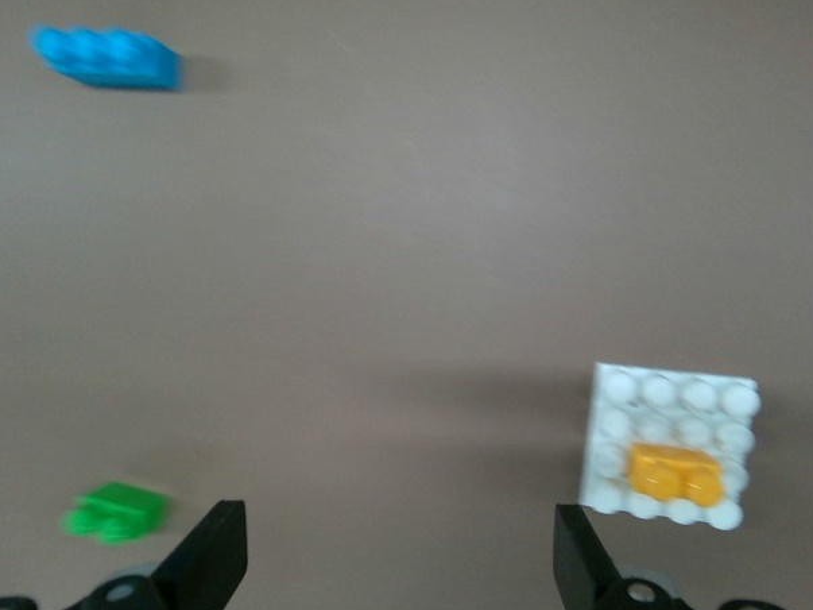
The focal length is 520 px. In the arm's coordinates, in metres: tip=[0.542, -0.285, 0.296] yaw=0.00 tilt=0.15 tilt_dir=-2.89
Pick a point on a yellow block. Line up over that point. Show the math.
Yellow block: at (666, 473)
Going straight down, the gripper lands at: (475, 343)
Error right in the picture ≈ 0.150 m
Error up in the picture ≈ -0.090 m
Picture right, in the arm's axes = (cos(yaw), sin(yaw)) = (cos(0.00), sin(0.00)) = (1.000, 0.000)
Picture up, in the arm's axes = (-sin(yaw), cos(yaw)) = (0.000, 1.000)
Move = error right × picture right + error up × picture up = 0.150 × (1.000, 0.000) + (-0.090) × (0.000, 1.000) = (0.150, -0.090) m
New position = tip + move = (0.542, -0.285) + (0.150, -0.090) = (0.692, -0.375) m
Length of the move = √(0.150² + (-0.090)²) = 0.175 m
Lined up already (within 0.02 m)? 0.175 ≥ 0.02, so no
